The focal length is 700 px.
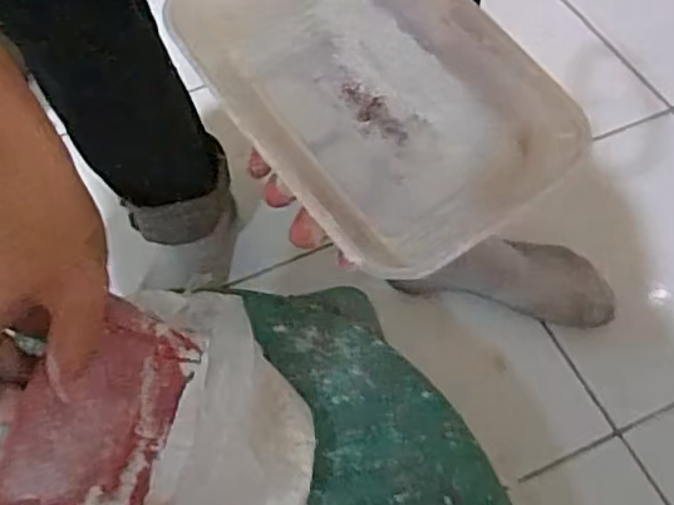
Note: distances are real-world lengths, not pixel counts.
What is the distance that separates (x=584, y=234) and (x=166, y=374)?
1.623 feet

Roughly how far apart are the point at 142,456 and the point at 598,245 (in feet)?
1.702

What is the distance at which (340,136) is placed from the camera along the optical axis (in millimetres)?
330

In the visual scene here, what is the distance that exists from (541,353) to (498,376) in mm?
48

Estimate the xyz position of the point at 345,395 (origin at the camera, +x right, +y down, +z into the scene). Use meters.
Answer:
(0.005, 0.081, 0.411)

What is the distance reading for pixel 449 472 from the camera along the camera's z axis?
38.6 centimetres

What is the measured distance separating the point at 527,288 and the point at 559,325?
0.049m

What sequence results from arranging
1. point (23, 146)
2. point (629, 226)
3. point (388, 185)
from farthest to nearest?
point (629, 226)
point (388, 185)
point (23, 146)

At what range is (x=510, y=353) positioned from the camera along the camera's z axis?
703 mm

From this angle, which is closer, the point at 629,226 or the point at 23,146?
the point at 23,146

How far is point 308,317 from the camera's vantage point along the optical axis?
0.443m

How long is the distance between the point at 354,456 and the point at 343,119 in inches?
7.32

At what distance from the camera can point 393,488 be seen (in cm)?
38.5

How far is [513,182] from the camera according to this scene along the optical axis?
0.301 meters

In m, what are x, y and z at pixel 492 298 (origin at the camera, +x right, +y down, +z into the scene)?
(0.160, 0.045, 0.729)

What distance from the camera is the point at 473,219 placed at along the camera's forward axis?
29.8 cm

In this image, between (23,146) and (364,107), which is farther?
(364,107)

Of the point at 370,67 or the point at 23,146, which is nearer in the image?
the point at 23,146

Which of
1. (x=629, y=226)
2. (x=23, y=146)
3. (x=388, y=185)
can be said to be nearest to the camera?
(x=23, y=146)

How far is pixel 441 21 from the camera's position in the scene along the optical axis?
1.047ft

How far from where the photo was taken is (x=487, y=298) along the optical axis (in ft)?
2.392

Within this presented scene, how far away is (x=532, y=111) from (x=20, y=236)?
21.8 centimetres

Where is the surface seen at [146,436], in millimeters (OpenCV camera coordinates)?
(-101, 96, 378)
